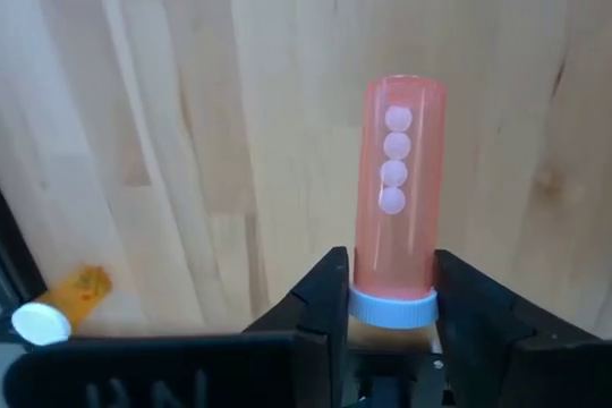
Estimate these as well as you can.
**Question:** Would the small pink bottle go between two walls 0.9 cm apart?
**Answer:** nope

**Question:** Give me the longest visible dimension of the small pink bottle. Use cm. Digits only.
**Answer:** 6.5

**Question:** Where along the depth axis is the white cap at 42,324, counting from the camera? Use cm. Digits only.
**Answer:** 31.8

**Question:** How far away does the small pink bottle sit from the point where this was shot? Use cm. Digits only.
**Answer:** 9.5

